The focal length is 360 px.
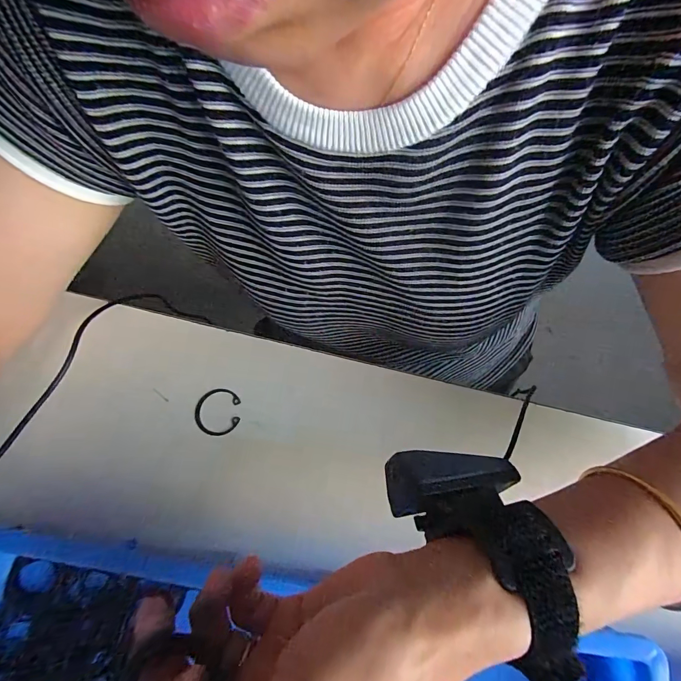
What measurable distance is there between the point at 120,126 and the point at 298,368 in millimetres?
198

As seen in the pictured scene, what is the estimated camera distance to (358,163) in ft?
0.557

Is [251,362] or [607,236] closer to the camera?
[607,236]

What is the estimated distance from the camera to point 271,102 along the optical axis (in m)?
0.155

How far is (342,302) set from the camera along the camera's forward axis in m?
0.257

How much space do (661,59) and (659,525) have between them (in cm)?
17.7

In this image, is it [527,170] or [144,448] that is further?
[144,448]

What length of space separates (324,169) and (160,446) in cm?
23.6

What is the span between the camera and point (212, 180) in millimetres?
210

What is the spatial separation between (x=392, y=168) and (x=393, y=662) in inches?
7.36

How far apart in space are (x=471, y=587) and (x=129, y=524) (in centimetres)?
23.8

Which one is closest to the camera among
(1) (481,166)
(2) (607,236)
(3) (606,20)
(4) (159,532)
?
(3) (606,20)

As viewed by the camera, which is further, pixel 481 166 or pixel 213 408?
pixel 213 408

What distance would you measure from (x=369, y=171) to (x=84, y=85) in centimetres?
13.4

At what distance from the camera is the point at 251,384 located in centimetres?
30.0

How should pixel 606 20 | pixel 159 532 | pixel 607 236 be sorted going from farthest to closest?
pixel 159 532 → pixel 607 236 → pixel 606 20

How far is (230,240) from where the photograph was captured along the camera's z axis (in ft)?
0.806

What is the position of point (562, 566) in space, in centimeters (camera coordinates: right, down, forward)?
(8.5, 8.7, 13.6)

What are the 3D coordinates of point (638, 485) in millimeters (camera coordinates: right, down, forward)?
(141, 69, 166)

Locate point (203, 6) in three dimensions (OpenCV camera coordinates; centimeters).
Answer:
(-2.5, -6.2, 6.9)

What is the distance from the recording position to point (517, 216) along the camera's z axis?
0.181 metres

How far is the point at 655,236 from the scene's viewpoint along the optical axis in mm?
163

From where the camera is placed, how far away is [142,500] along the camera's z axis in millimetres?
271
